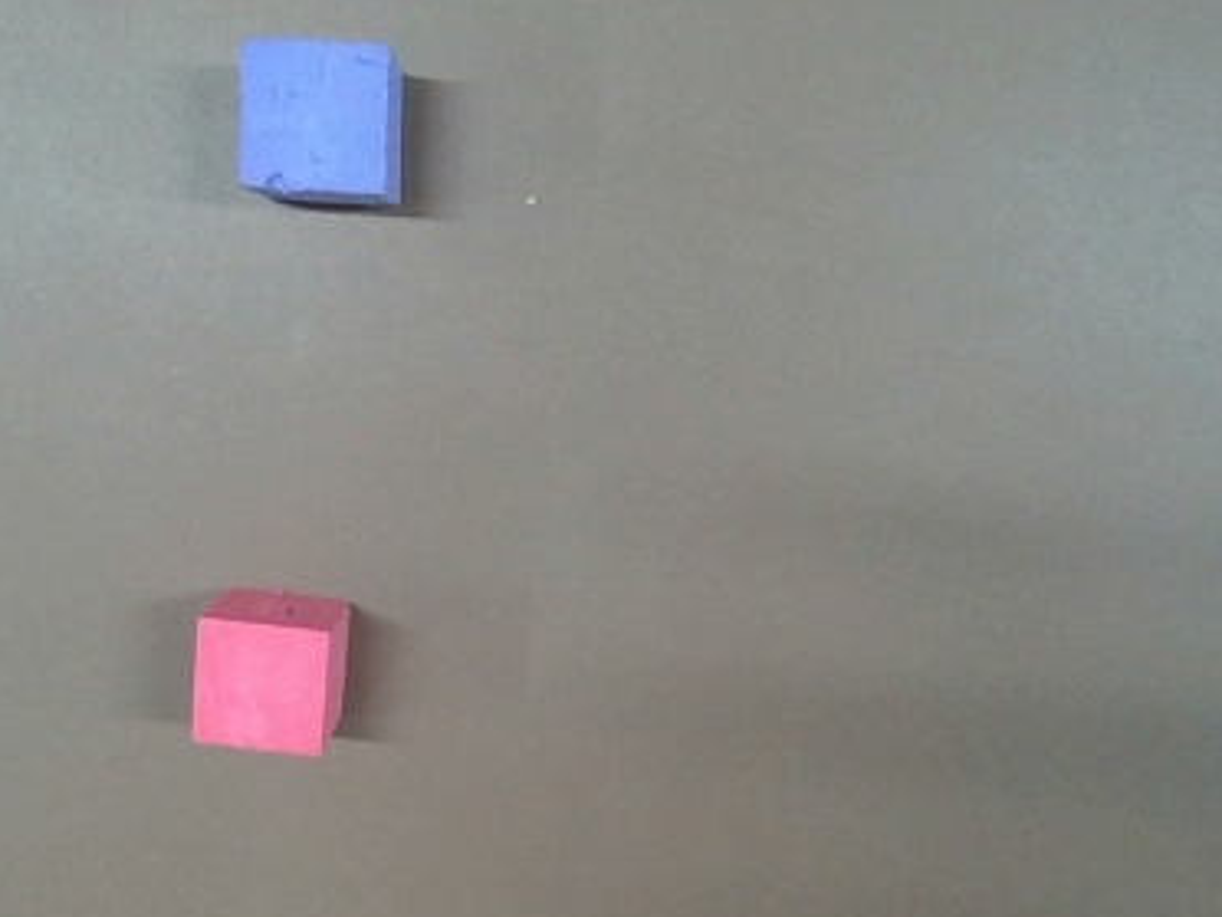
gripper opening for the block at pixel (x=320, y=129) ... 0.066 metres
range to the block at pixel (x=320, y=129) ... 0.521 metres
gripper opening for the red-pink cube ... 0.066 metres
